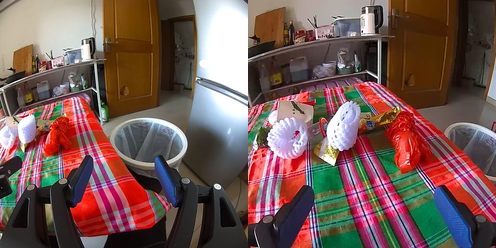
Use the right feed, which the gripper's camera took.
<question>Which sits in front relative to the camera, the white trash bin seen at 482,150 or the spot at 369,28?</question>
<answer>The white trash bin seen at 482,150.</answer>
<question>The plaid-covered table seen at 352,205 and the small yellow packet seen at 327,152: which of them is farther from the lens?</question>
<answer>The small yellow packet.</answer>
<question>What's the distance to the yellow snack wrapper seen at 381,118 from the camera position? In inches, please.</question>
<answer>11.4 inches.</answer>
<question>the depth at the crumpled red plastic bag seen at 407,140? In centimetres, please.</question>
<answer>21.0 centimetres.</answer>
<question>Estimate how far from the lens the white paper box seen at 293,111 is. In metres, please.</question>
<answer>0.280 metres.</answer>
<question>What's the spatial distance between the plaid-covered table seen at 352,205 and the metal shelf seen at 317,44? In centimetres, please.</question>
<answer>105.4 centimetres.</answer>
